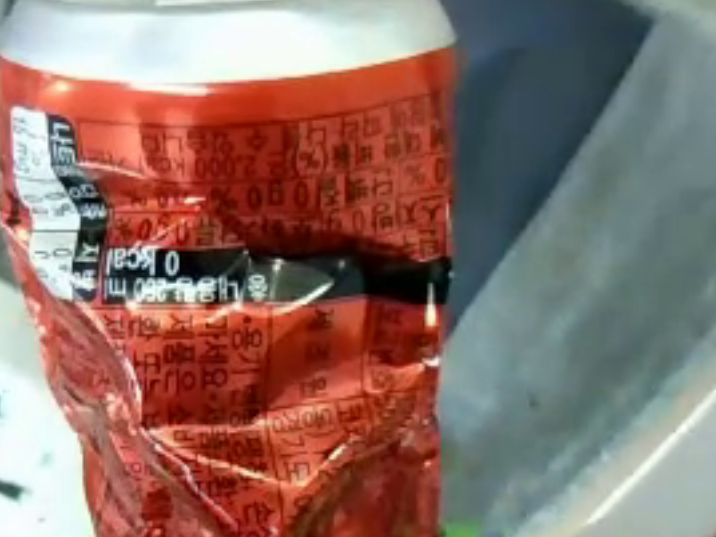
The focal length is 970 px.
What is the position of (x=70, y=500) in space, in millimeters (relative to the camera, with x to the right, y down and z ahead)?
(-179, 144, 577)

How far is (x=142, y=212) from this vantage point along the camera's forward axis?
0.313 feet

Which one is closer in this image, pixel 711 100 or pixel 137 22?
pixel 137 22

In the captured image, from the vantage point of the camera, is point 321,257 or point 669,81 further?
point 669,81

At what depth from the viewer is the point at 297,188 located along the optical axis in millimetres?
97

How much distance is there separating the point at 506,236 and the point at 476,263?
17 mm

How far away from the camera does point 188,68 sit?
91 mm

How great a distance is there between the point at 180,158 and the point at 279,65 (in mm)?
13

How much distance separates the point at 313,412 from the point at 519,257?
9.27 inches

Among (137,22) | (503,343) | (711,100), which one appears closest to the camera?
(137,22)

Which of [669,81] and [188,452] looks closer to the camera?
[188,452]

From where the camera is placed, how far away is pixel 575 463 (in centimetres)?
29.2

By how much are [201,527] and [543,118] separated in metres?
0.23

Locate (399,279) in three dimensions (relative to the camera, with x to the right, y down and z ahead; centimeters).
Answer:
(0.5, 0.1, 10.7)

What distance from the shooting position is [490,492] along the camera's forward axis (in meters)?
0.34

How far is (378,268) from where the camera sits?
104 millimetres

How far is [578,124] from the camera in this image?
305 millimetres

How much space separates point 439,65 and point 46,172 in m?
0.04

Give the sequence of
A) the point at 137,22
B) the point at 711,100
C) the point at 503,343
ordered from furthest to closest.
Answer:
the point at 503,343 → the point at 711,100 → the point at 137,22

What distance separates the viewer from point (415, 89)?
0.336ft

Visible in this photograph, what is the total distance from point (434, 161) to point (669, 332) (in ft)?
0.61

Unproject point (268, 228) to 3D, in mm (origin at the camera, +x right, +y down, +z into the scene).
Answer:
(-9, -4, 97)

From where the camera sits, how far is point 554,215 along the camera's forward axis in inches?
12.56
